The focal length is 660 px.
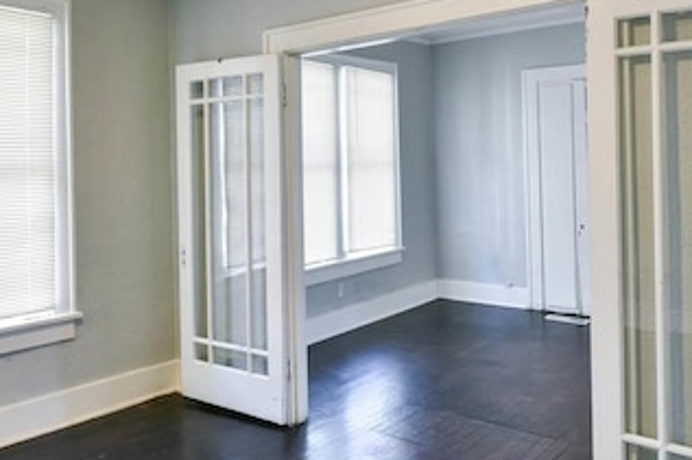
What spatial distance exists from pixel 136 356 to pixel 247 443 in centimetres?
101

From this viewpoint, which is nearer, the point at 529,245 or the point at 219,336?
the point at 219,336

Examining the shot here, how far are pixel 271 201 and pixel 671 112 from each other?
1919 millimetres

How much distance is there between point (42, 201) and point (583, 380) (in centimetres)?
357

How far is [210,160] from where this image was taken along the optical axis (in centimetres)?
400

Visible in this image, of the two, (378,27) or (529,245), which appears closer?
(378,27)

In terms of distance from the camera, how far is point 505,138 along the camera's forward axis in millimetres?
6817

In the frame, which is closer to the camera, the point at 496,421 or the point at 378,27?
the point at 378,27

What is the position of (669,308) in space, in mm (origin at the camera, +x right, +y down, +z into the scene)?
(1133, 264, 2665)

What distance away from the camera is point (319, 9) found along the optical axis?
3.46m

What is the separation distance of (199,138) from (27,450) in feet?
6.43

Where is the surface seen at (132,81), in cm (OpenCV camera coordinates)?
(-133, -92, 391)

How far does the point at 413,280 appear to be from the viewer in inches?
271

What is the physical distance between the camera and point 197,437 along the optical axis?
3584mm

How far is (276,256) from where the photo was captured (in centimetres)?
368

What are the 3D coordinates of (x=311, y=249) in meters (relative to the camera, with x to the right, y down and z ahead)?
(-0.32, 0.15, 5.59)

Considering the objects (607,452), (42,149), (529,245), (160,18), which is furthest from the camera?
(529,245)

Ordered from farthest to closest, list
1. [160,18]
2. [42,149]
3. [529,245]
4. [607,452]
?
1. [529,245]
2. [160,18]
3. [42,149]
4. [607,452]

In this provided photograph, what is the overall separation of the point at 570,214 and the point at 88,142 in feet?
15.0

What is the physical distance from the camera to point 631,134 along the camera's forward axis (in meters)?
2.67

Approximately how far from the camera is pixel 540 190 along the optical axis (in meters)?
6.66

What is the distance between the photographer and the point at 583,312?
655cm

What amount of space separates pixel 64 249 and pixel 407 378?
240 centimetres
